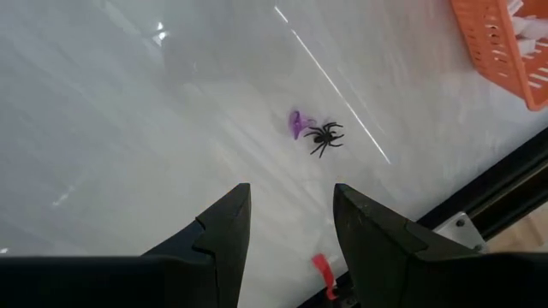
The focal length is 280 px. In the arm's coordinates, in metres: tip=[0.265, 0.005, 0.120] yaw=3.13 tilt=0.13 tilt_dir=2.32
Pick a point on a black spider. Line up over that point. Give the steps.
Black spider: at (324, 137)
Where the gripper would land: (270, 106)
Error right in the image ≈ 0.045 m
Error up in the image ≈ -0.028 m
Image right, in the arm's axes = (cos(yaw), sin(yaw)) = (cos(3.13), sin(3.13)) = (-1.000, 0.012)
Image up, in the arm's axes = (-sin(yaw), cos(yaw)) = (-0.012, -1.000)
Move = error right × image right + error up × image up = 0.045 × (-1.000, 0.012) + (-0.028) × (-0.012, -1.000) = (-0.045, 0.029) m
Goal = tip + move = (0.265, 0.005) + (-0.045, 0.029) = (0.220, 0.034) m
Distance to move = √((-0.045)² + 0.029²) = 0.054 m
Lined up before moving (within 0.02 m)? 0.054 ≥ 0.02, so no
